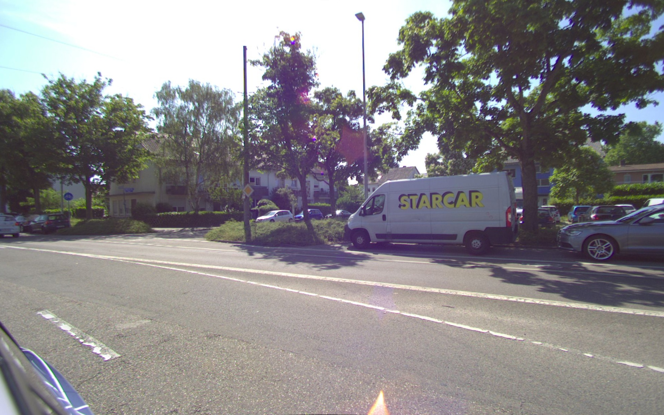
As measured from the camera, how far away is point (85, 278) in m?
8.03

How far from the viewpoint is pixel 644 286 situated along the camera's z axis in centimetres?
601

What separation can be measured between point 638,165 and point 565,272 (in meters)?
73.2

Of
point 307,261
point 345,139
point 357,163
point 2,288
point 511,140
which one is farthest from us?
point 357,163

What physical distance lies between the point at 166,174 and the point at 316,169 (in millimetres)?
13108

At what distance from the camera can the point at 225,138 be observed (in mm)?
32396

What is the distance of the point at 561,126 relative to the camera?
12844 millimetres

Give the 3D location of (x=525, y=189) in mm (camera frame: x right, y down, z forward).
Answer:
(7257, -601, 12598)

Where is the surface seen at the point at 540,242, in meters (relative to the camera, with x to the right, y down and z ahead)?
(7.28, 1.19, 11.76)

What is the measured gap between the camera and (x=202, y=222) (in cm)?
3130

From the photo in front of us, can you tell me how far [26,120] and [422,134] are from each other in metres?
35.2

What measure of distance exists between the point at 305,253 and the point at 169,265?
4592mm

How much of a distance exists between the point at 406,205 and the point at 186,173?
83.8 feet

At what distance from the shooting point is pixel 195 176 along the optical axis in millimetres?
31691

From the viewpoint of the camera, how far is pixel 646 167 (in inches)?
2264

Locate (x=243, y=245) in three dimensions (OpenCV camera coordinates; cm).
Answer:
(-379, 172, 1575)

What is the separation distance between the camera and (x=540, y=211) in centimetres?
1249

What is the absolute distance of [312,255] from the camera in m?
11.7

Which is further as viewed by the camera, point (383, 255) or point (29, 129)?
point (29, 129)

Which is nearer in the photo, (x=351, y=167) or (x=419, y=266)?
(x=419, y=266)

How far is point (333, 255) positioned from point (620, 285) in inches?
290

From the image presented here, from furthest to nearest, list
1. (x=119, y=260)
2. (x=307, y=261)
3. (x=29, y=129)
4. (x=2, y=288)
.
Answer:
1. (x=29, y=129)
2. (x=119, y=260)
3. (x=307, y=261)
4. (x=2, y=288)

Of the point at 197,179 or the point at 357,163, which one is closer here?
the point at 357,163
